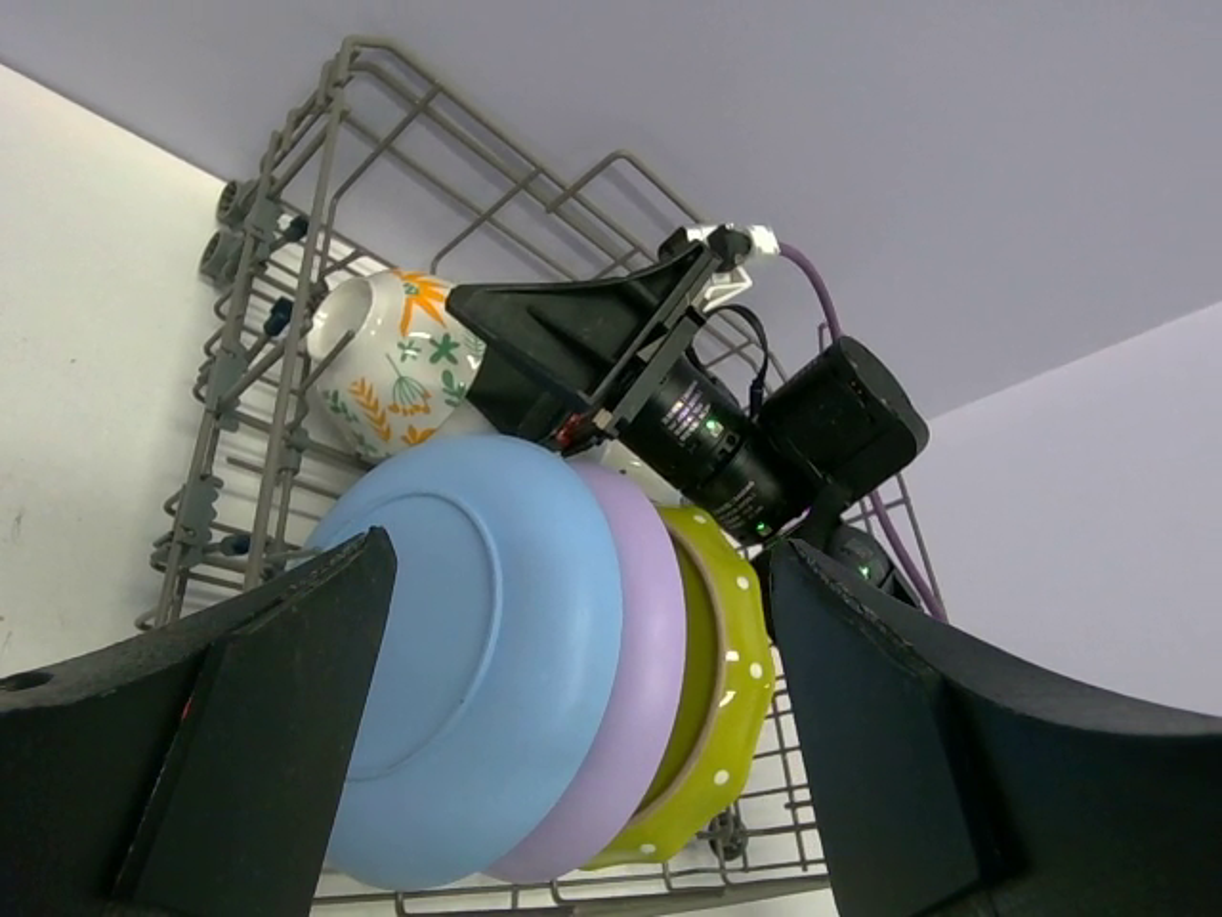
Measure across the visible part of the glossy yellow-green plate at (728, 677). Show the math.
Physical size ~ 14.6 cm
Edges: (663, 860), (727, 544)
Size in pixels = sqrt((727 - 663)**2 + (860 - 544)**2) = 322 px
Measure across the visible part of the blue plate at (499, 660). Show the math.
Physical size ~ 17.3 cm
Edges: (457, 439), (484, 868)
Size in pixels = sqrt((484 - 457)**2 + (868 - 439)**2) = 430 px
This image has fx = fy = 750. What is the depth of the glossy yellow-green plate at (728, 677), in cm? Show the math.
Depth = focal length * physical size / size in pixels = 750 * 14.6 / 322 = 34.0 cm
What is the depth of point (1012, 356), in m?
0.808
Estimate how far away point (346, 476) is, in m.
0.458
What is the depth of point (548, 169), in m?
0.516
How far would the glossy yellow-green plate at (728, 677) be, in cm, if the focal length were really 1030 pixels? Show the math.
Depth = focal length * physical size / size in pixels = 1030 * 14.6 / 322 = 46.7 cm
